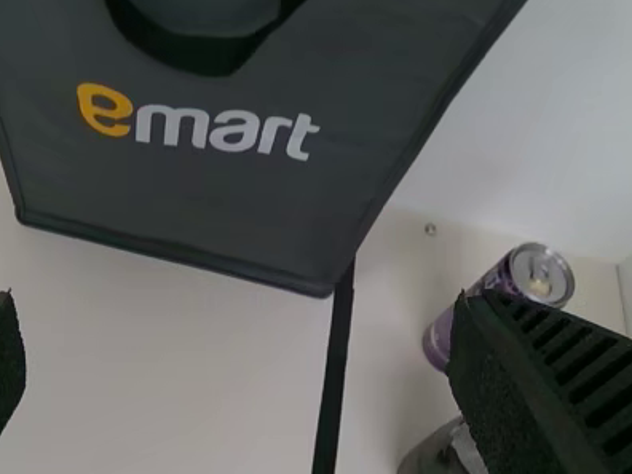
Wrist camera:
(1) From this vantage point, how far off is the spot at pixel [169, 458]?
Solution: Approximately 47.4 centimetres.
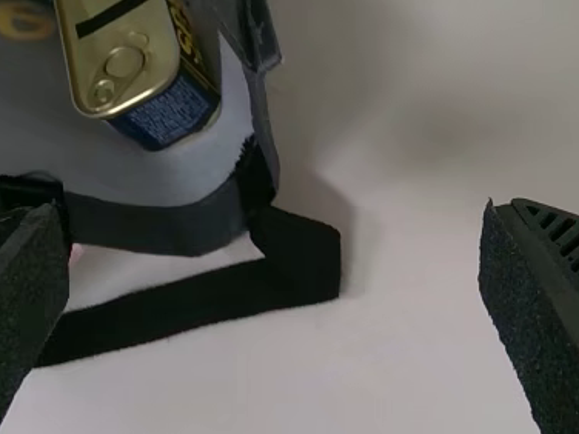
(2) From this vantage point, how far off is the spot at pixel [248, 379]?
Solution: Approximately 26.4 centimetres.
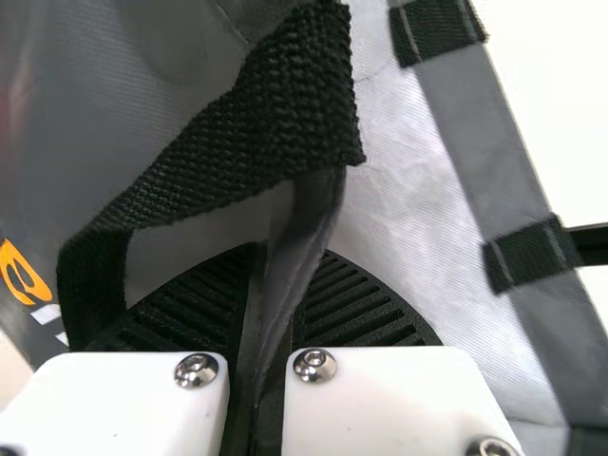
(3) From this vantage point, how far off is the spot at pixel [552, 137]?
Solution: Approximately 39.0 centimetres.
